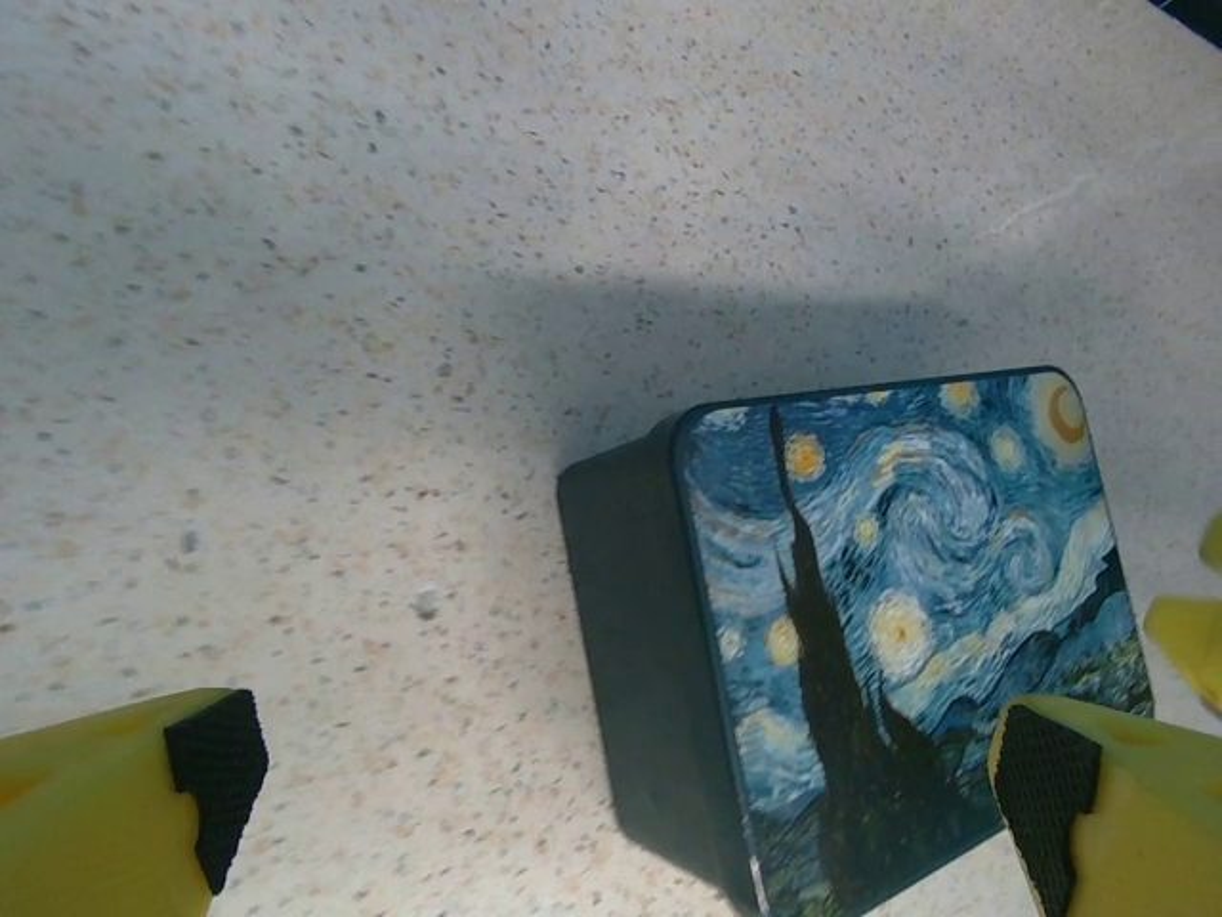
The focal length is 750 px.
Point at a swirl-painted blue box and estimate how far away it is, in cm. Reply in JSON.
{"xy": [825, 577], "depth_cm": 18.9}
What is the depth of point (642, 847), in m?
0.217
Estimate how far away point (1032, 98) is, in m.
0.422
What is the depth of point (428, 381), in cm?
22.8
